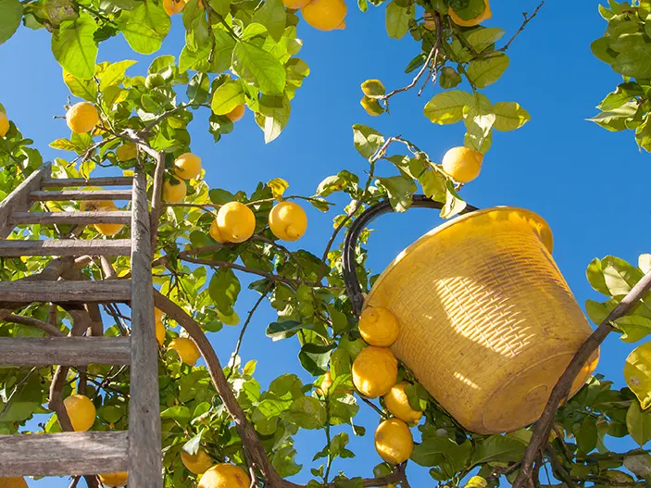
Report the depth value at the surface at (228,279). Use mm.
1450 mm
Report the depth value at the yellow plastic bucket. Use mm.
1066 mm
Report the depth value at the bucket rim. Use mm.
1114 mm
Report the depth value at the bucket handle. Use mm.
1244 mm
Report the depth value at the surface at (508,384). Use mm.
1045 mm
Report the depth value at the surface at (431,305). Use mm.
1109 mm
